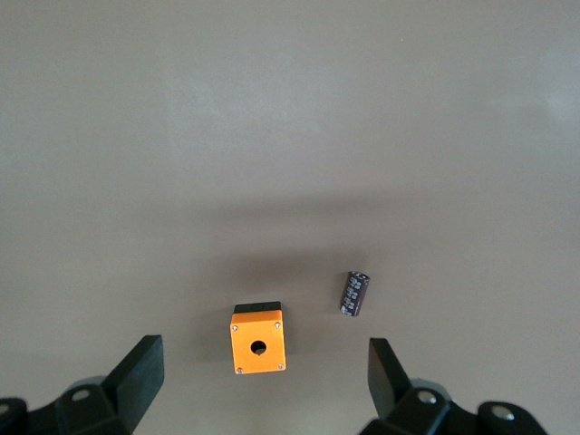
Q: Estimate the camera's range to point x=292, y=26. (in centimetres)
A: 46.4 centimetres.
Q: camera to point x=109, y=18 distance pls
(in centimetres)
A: I'd say 44.9 centimetres.
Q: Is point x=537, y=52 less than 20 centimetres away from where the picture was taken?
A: no
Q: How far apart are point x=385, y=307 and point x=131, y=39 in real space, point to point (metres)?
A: That's roughly 0.529 metres.
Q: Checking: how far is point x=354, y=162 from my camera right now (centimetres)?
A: It's roughly 50.6 centimetres from the lens.
